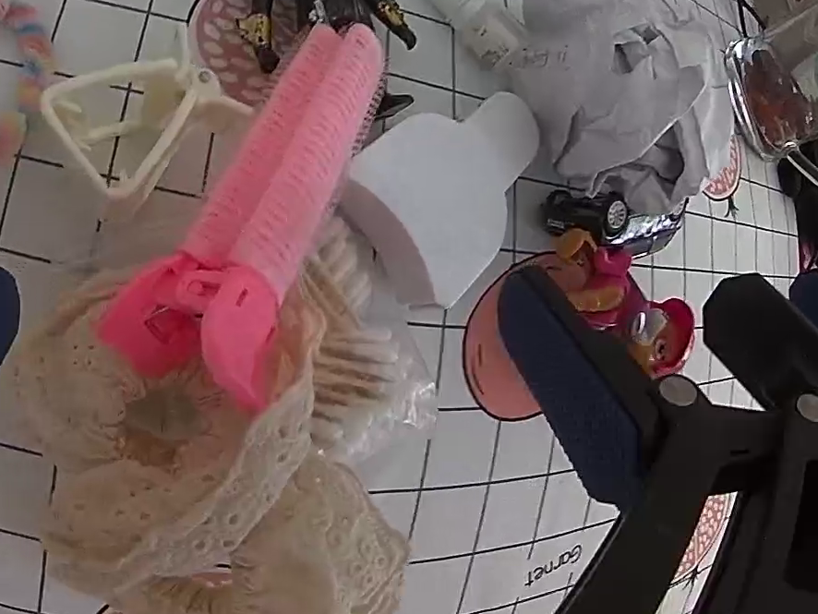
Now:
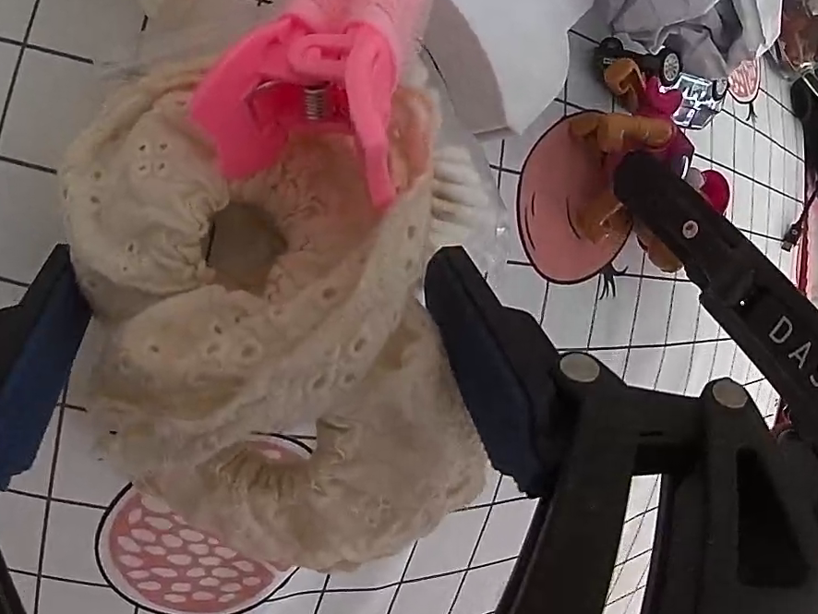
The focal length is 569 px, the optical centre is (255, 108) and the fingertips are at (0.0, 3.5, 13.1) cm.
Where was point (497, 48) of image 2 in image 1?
[421, 228]
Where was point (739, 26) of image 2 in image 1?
[682, 160]
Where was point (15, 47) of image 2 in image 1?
out of view
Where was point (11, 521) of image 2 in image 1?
out of view
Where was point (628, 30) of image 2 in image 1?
[567, 176]
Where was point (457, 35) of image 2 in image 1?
[382, 220]
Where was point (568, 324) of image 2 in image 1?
[522, 455]
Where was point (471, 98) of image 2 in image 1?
[401, 275]
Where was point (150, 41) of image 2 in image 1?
[104, 239]
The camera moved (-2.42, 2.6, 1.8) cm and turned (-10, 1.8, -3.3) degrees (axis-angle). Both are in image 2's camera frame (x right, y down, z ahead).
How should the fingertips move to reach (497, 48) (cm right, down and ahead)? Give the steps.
Match in image 1: (421, 228)
Lens distortion: too large to triangulate
Estimated depth ≈ 14.6 cm
Right of the camera ≈ 6.7 cm
Down from the camera ≈ -1.7 cm
From the fingertips = (right, down, depth) − fingertips = (6.7, -1.7, 14.6) − (0.0, 3.5, 13.1) = (6.7, -5.2, 1.5) cm
Between the fingers? no
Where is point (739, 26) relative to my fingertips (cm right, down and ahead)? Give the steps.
Match in image 1: (682, 160)
Lens distortion: too large to triangulate
Estimated depth ≈ 13.9 cm
Right of the camera ≈ 16.4 cm
Down from the camera ≈ -2.8 cm
From the fingertips = (right, down, depth) − fingertips = (16.4, -2.8, 13.9) − (0.0, 3.5, 13.1) = (16.4, -6.3, 0.8) cm
Between the fingers? no
